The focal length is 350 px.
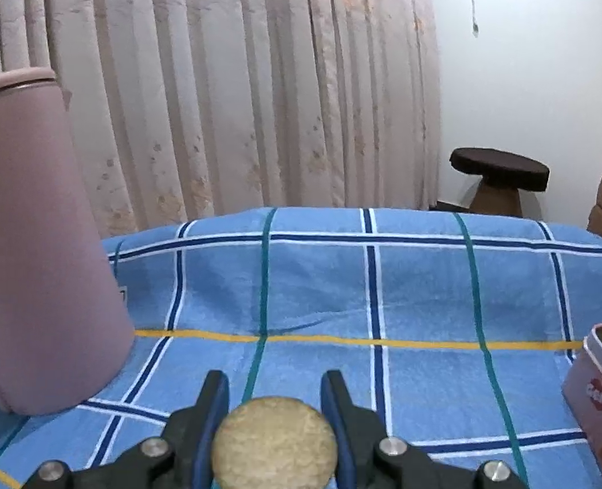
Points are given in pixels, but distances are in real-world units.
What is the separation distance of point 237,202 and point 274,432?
3.564 feet

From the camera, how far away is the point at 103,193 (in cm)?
75.4

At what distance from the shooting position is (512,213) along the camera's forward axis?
1760mm

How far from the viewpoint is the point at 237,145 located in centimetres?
106.6

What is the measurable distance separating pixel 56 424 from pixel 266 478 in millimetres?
184

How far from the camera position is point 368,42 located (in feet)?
4.773

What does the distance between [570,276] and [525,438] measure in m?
0.141

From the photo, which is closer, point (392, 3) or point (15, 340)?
point (15, 340)

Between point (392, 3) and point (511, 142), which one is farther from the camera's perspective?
point (511, 142)

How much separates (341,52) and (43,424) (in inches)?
59.42

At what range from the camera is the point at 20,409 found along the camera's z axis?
0.163 metres

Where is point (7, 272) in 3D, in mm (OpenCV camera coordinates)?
(-162, 9, 144)

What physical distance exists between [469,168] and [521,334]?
1.771 metres

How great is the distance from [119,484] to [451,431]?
17.0 cm

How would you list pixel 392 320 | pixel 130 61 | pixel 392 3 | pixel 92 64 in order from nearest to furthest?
pixel 392 320
pixel 92 64
pixel 130 61
pixel 392 3

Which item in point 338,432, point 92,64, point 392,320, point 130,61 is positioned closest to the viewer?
point 338,432

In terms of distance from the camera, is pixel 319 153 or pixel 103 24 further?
pixel 319 153

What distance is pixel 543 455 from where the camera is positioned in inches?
5.18

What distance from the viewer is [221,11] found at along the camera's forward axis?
2.903 feet

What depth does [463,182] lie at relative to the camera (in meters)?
2.313

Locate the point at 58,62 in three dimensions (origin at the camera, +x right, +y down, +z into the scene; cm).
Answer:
(-53.6, -44.7, 58.4)

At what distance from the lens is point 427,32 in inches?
73.40

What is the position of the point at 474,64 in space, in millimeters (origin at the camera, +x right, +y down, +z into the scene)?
(1179, -1248, 1944)
